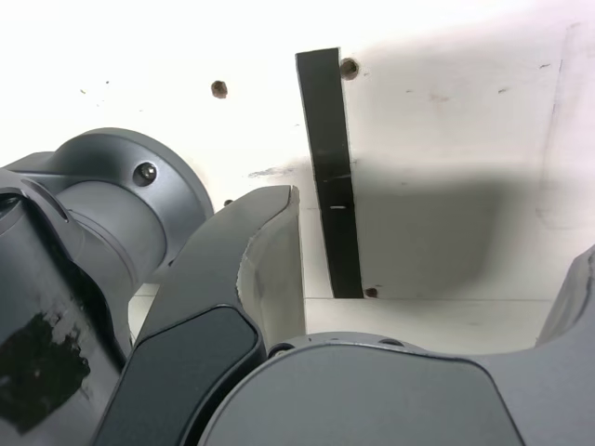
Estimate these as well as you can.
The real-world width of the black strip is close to 2.0 cm.
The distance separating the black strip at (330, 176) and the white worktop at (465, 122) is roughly 6.9 cm.
